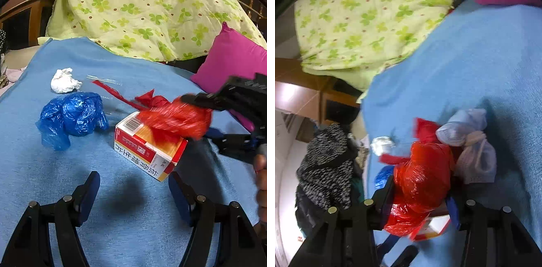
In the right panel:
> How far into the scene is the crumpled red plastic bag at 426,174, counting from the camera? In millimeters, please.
87 mm.
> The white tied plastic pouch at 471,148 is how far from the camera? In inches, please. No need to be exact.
Estimated at 4 in.
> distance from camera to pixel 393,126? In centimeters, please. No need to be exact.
Close to 37 cm.
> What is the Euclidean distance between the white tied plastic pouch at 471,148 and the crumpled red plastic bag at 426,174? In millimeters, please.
Close to 48 mm.
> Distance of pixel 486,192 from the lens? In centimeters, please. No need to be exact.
Approximately 10 cm.
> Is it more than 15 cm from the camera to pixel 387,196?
no
